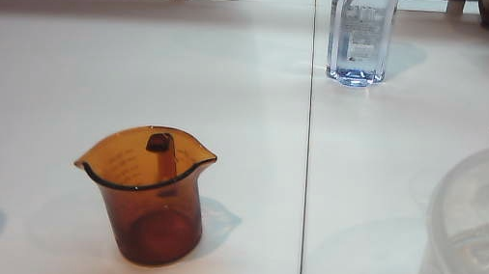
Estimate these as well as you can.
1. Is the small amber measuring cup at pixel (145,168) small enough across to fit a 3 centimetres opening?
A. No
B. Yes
A. No
